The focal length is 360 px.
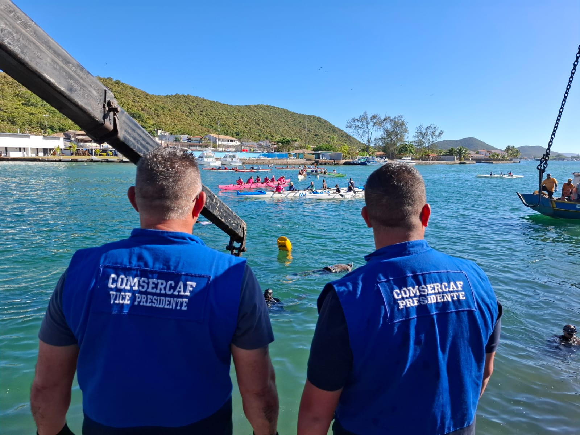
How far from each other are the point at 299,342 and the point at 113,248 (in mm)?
5103

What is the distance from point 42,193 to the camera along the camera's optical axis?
1131 inches

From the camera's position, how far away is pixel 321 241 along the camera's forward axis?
49.2ft

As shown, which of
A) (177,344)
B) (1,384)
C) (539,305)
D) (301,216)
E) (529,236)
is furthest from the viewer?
(301,216)

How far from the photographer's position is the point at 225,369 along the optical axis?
1651 mm

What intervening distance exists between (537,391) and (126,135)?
6.20 m

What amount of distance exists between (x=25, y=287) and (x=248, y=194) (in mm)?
19848

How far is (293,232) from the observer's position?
16.7m

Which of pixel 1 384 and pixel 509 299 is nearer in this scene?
pixel 1 384

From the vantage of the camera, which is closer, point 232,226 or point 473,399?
point 473,399

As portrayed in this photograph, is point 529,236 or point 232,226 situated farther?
point 529,236

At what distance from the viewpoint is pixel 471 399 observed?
174 centimetres

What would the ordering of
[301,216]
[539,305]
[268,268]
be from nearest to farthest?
[539,305] → [268,268] → [301,216]

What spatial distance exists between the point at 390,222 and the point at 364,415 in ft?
3.05

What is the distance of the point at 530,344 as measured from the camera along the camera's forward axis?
651 cm

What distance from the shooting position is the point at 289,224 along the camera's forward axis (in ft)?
61.6

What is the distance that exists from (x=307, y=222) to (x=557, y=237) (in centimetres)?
1169

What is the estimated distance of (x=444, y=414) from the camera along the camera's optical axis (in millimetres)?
1667

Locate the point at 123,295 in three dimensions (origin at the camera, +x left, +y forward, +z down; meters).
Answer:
(0.71, 1.53, 0.34)

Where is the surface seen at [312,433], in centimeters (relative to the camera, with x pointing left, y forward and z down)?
(-11, 174, 105)

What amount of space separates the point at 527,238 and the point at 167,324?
1842 centimetres

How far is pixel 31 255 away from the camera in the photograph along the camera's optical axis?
11.5m

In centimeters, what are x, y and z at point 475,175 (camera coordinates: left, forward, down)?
(-3873, 7481, -882)
